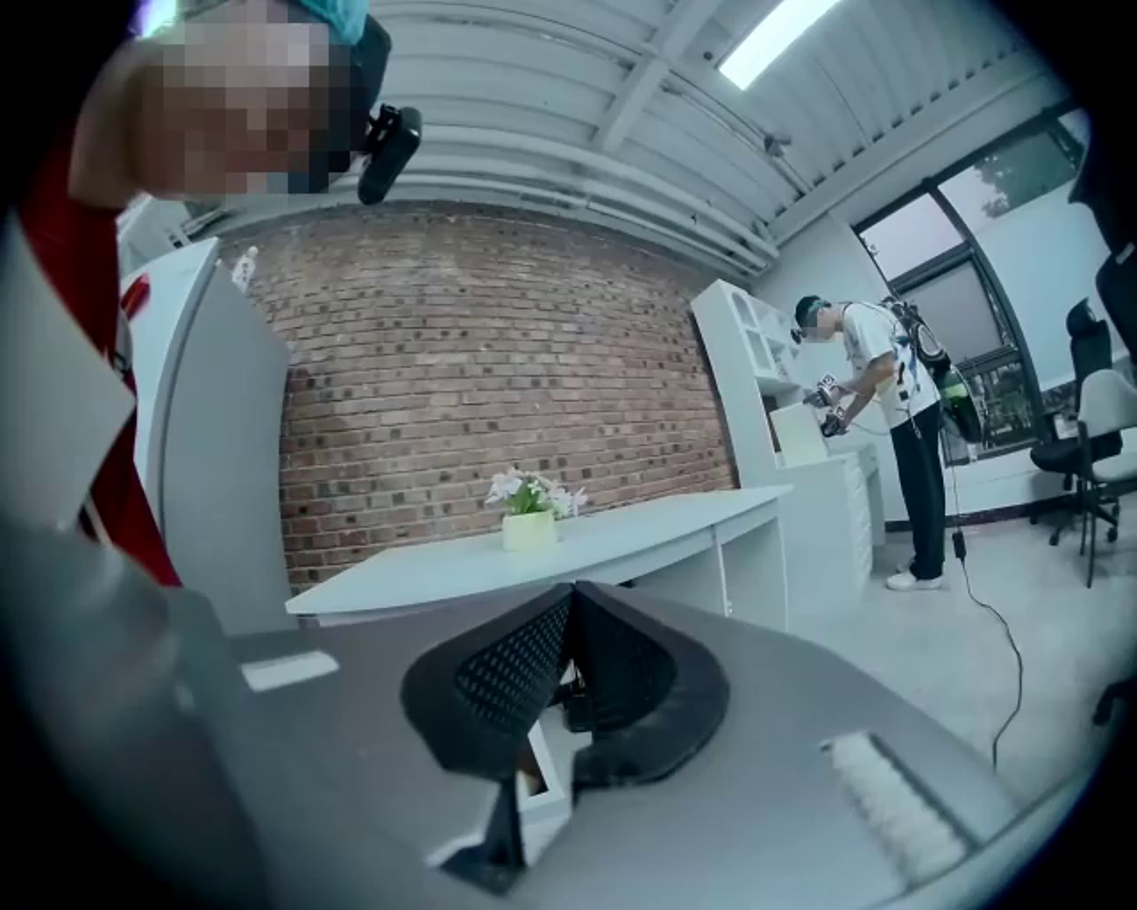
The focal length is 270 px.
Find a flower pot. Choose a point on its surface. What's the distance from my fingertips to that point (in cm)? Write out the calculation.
Where the fingertips would meet: pixel (554, 576), depth ≈ 10.7 cm
Flower pot: pixel (523, 532), depth ≈ 54.0 cm
Forward = object depth - fingertip depth = 54.0 - 10.7 = 43.3 cm
Right of the fingertips ≈ -9.3 cm
Down from the fingertips ≈ 11.7 cm
Straight-line distance = √(forward² + right² + down²) = √(43.3² + (-9.3)² + 11.7²) = 45.8 cm
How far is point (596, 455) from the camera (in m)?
1.134
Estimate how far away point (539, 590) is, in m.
0.098
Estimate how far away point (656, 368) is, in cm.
136.5
